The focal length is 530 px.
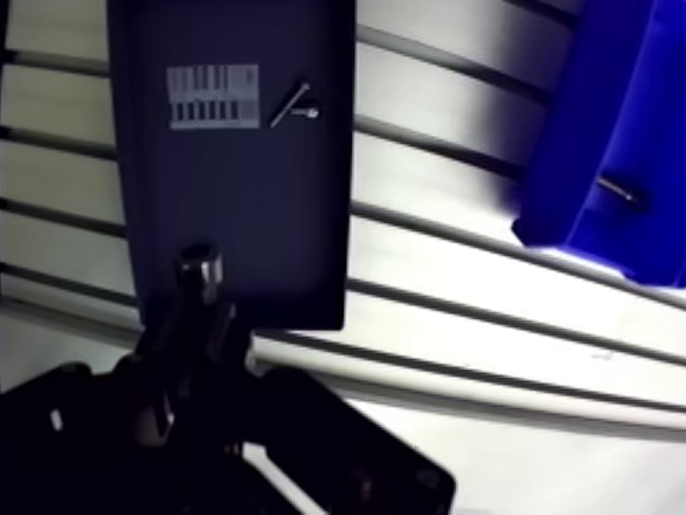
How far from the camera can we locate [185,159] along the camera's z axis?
0.942 ft

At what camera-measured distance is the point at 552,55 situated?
278mm

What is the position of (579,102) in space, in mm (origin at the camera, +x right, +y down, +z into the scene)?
(130, -84, 256)

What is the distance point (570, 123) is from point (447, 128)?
0.237 feet

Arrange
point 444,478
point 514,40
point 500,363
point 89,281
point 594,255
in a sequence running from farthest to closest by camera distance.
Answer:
point 500,363, point 89,281, point 594,255, point 514,40, point 444,478

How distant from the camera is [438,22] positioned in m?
0.268

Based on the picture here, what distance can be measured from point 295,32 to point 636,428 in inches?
17.22

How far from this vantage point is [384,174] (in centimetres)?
30.6

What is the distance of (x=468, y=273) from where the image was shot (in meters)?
0.338

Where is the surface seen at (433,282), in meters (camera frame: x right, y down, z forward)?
(0.059, 0.016, 0.339)

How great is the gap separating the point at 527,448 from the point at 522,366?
8.3cm

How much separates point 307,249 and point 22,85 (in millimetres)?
206

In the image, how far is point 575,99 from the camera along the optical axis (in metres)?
0.262

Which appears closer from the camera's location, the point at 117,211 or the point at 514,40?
the point at 514,40

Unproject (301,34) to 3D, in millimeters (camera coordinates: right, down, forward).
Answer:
(-20, -119, 262)

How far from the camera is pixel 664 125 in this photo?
0.292 metres

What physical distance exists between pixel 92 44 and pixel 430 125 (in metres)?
0.201

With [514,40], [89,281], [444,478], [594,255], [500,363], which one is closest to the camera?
[444,478]

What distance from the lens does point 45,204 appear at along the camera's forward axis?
298 mm

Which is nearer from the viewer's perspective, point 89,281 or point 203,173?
point 203,173

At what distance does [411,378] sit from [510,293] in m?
0.094

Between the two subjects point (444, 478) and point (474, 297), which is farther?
point (474, 297)

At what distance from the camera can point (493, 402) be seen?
390 millimetres
